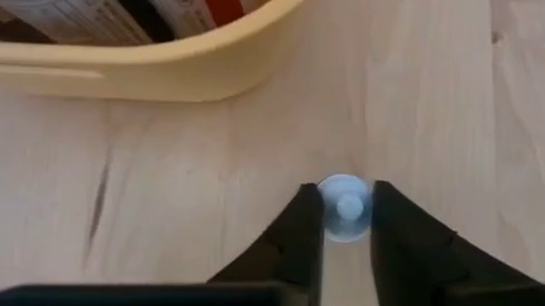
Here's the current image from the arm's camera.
[INFO] camera depth of pixel (x=467, y=97): 14.1cm.
[INFO] distance between pixel (x=44, y=266) and pixel (x=127, y=29): 8.6cm.
[INFO] pixel (x=532, y=166) rearward offset from pixel (x=127, y=29): 2.2cm.
[INFO] measured depth of pixel (x=511, y=71): 14.1cm.
[INFO] pixel (x=343, y=244) distance from lens: 13.9cm.
[INFO] distance from pixel (x=511, y=71) to pixel (x=343, y=244): 8.8cm.
[INFO] pixel (x=457, y=71) camera range: 14.2cm.
[INFO] pixel (x=44, y=266) distance from lens: 14.6cm.
